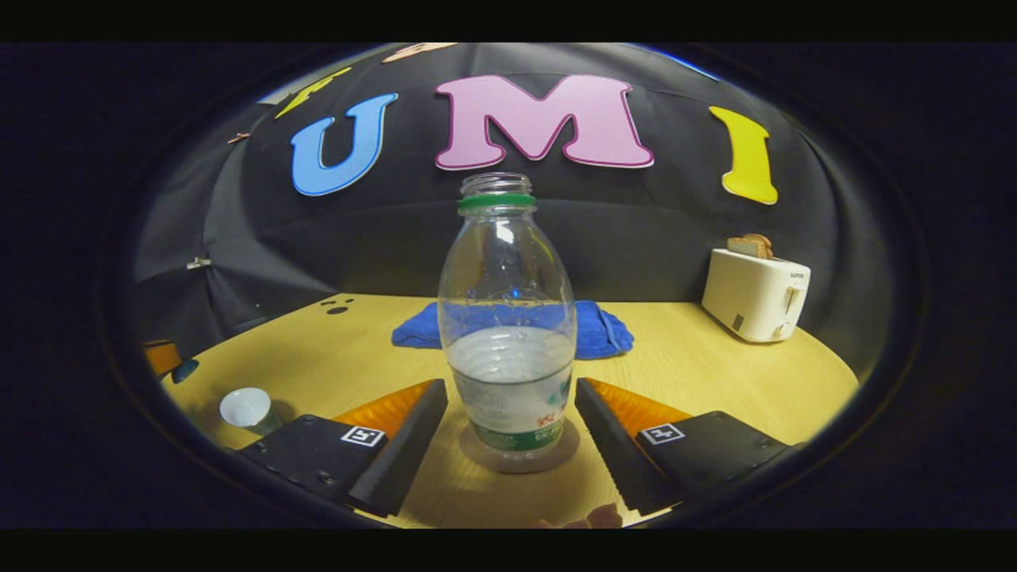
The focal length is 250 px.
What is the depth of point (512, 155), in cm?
36.8
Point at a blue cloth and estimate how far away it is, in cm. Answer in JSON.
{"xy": [605, 338], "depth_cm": 31.7}
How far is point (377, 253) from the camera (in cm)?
48.6
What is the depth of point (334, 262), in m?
0.511
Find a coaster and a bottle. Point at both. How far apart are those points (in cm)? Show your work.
Coaster: at (552, 457), depth: about 14.8 cm
Bottle: at (506, 304), depth: about 10.7 cm
Offset in the image plane: about 13.7 cm
Depth offset = 14.8 - 10.7 = 4.1 cm
Straight-line distance = sqrt(offset in the image plane^2 + depth offset^2) = sqrt(13.7^2 + 4.1^2) = 14.3 cm
